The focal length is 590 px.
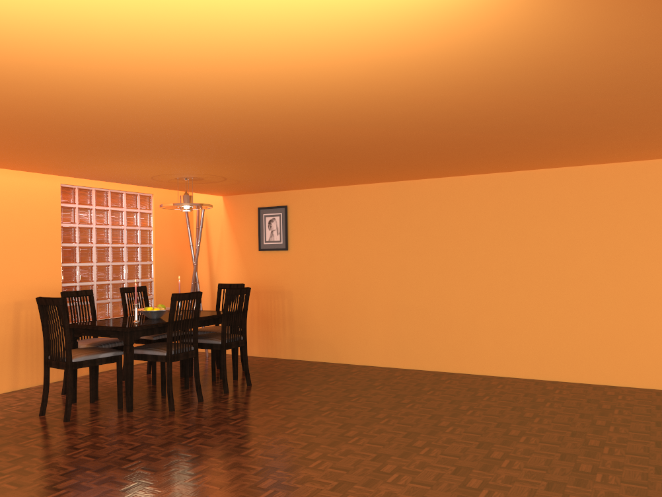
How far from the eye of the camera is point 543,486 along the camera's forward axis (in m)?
2.58

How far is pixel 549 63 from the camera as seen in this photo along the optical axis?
2115mm

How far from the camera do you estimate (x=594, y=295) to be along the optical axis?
457 cm

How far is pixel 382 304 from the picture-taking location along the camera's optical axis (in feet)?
17.9

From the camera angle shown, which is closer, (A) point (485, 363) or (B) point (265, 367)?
(A) point (485, 363)

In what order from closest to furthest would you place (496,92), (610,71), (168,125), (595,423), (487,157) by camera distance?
(610,71) → (496,92) → (168,125) → (595,423) → (487,157)

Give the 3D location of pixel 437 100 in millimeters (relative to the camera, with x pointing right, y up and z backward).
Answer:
(471, 654, -2584)

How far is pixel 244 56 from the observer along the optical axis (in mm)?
1983

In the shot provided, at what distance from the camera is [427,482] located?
8.71ft

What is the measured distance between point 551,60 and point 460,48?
0.38 metres

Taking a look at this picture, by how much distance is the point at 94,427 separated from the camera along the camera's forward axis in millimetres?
3643

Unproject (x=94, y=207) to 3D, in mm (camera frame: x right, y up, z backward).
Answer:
(-2202, 385, -5467)

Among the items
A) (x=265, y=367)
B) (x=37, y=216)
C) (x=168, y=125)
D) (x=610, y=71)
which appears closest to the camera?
(x=610, y=71)

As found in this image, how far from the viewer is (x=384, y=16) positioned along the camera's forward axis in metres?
1.67

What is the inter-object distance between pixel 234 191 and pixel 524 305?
2985mm

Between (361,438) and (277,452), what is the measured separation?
50 centimetres

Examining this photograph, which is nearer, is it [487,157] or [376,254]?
[487,157]

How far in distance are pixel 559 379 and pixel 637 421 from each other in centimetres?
115

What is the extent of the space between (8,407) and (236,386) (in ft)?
5.38

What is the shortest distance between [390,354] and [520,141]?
2.52 m

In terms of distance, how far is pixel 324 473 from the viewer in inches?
110

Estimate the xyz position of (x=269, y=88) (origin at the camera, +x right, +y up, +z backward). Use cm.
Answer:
(-25, 64, -237)

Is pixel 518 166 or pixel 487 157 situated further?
pixel 518 166
